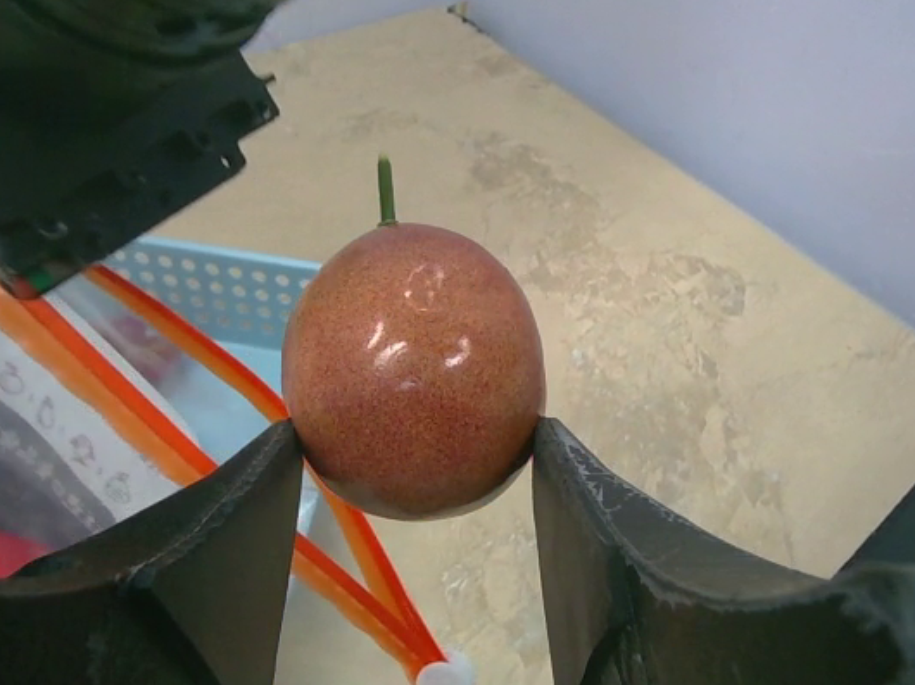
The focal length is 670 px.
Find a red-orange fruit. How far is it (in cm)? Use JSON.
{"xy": [415, 385], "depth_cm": 12.1}
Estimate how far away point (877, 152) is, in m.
0.540
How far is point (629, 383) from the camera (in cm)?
47.3
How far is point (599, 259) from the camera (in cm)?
55.3
